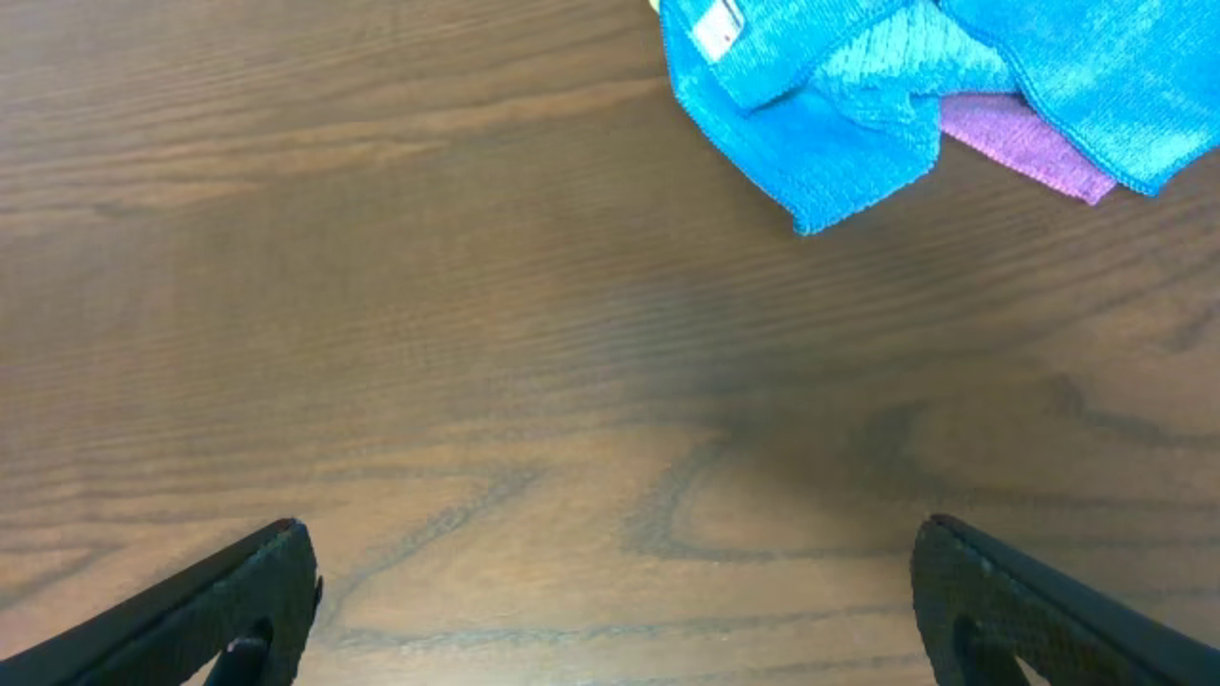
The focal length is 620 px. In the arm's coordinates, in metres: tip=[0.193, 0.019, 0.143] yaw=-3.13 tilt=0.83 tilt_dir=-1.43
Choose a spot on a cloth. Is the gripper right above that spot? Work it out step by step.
Cloth: pixel (994, 122)
Spot straight below the gripper: (663, 583)
Gap right in the image: about 0.157 m
Gap up in the image: about 0.194 m
Image right, in the arm's axes = (cos(yaw), sin(yaw)) = (cos(-3.13), sin(-3.13)) = (-1.000, -0.012)
Image up, in the arm's axes = (-sin(yaw), cos(yaw)) = (0.012, -1.000)
Move = gap right * image right + gap up * image up = 0.157 * (-1.000, -0.012) + 0.194 * (0.012, -1.000) = (-0.155, -0.196) m
Goal = tip + move = (0.193, 0.019) + (-0.155, -0.196) = (0.038, -0.177) m
Distance to move = sqrt((-0.155)^2 + (-0.196)^2) = 0.250 m
Lined up (within 0.02 m)? 0.250 >= 0.02, so no
